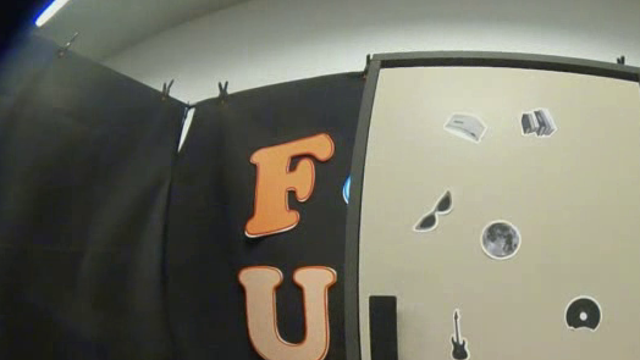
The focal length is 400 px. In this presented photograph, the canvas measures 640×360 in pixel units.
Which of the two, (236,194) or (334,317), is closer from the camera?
(334,317)

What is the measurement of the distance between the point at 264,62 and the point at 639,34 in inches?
53.46

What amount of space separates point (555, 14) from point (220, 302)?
156.3 cm

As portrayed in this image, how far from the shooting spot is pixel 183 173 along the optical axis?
1.408 m

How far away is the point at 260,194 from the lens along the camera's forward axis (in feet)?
4.017

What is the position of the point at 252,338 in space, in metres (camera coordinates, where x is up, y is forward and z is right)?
(-0.490, 1.089, -0.229)

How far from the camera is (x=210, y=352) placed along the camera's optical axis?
1142mm

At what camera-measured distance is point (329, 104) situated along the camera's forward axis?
123.9 cm

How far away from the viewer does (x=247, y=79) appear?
1.477 metres

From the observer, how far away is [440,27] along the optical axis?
1300mm

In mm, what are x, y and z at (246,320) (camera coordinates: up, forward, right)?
(-435, 1115, -243)

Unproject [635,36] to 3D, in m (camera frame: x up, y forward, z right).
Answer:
(0.713, 1.066, 0.999)

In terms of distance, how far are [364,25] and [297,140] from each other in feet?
1.878

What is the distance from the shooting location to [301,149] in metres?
1.215

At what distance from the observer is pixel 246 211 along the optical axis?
122.6 centimetres

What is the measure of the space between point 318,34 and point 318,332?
3.829 feet

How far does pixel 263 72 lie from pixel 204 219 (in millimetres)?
614

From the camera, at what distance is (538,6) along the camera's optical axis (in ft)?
4.049

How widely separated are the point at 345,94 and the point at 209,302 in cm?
81.1

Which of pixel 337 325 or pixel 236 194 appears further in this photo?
pixel 236 194
